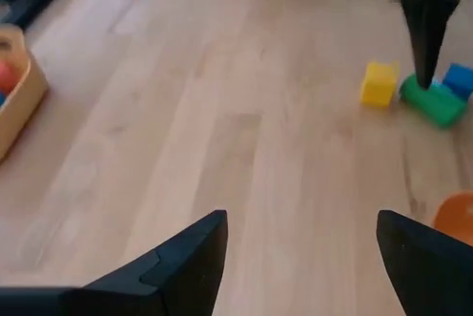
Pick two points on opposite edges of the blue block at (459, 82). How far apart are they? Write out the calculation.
Actual span: about 2.9 cm
Opposite edges: (454, 93), (467, 68)
Span in the image = sqrt((467 - 454)^2 + (93 - 68)^2) = 28 px
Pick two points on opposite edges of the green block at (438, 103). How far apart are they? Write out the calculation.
Actual span: about 6.2 cm
Opposite edges: (407, 79), (457, 118)
Span in the image = sqrt((457 - 407)^2 + (118 - 79)^2) = 63 px
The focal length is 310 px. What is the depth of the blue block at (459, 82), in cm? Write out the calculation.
Distance from the camera = focal length * actual span / span in the image = 310 * 2.9 / 28 = 32.1 cm
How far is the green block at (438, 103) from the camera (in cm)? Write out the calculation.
Distance from the camera = focal length * actual span / span in the image = 310 * 6.2 / 63 = 30.5 cm
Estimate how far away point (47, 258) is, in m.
0.248
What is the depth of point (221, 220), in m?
0.099
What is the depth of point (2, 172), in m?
0.295
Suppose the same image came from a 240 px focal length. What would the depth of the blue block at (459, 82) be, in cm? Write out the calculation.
Distance from the camera = focal length * actual span / span in the image = 240 * 2.9 / 28 = 24.9 cm
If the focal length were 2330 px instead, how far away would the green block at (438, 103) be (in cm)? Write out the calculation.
Distance from the camera = focal length * actual span / span in the image = 2330 * 6.2 / 63 = 229.3 cm
